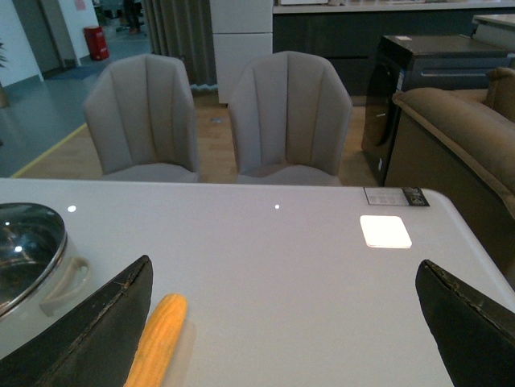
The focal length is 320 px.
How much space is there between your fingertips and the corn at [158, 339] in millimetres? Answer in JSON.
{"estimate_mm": 358}
